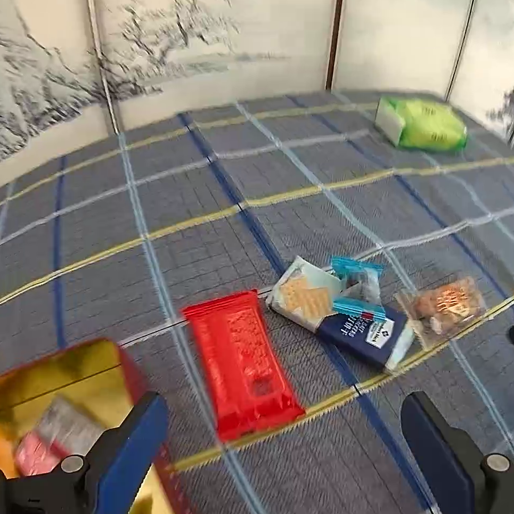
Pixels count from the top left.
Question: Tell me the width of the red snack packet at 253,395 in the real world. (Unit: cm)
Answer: Just about 5.1 centimetres.

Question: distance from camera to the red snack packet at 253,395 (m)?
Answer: Estimated at 0.221 metres.

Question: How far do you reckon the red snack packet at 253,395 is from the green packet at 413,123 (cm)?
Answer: Looks like 44.0 centimetres.

